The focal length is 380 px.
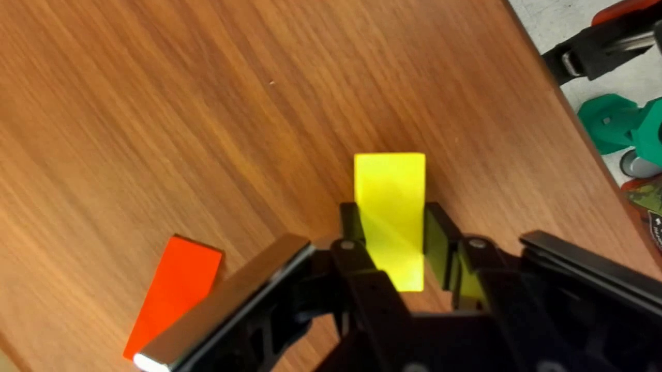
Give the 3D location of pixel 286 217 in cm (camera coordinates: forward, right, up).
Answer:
(19.4, -2.3, -1.5)

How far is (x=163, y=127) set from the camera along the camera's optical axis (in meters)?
0.191

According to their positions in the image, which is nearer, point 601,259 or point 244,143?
point 601,259

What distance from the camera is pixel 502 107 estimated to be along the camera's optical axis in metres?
0.172

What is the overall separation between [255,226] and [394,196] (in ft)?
0.252

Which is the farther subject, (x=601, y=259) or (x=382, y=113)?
(x=382, y=113)

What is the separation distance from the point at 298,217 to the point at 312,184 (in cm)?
1.9

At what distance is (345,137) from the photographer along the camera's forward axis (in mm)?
183

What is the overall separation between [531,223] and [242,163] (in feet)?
0.472

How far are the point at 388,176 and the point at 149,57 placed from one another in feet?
0.425

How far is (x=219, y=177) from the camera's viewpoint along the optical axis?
0.194 m

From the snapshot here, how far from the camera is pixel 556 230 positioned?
7.11 inches

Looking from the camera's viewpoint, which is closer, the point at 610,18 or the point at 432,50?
the point at 432,50

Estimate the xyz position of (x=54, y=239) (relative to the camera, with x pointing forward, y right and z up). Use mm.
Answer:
(211, -154, -29)

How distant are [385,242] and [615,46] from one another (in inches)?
6.04

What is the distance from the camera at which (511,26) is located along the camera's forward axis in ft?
0.542

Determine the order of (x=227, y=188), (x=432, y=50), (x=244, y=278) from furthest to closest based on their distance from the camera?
(x=227, y=188), (x=432, y=50), (x=244, y=278)

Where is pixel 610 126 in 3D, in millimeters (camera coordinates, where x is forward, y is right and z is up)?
(733, 537, 117)

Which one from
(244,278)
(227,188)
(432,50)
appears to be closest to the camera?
(244,278)

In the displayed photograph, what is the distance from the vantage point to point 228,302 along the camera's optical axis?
9.8 centimetres

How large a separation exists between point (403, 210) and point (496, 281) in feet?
0.201

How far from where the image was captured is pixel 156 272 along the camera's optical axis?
0.203m

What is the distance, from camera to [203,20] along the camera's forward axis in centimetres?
17.8
